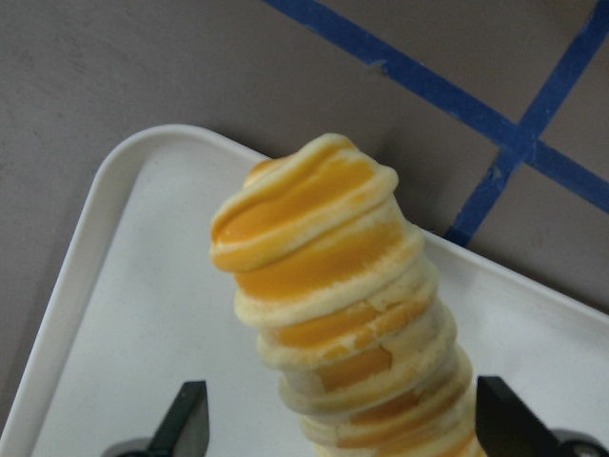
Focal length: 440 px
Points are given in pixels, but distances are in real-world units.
How far does pixel [500, 361] sit from pixel [274, 39]? 156 mm
Work out how far pixel [15, 61] is from the camera's viewpoint. 168 mm
Quick sanity check: pixel [500, 361] more than 270 mm out from the camera? (yes/no) no
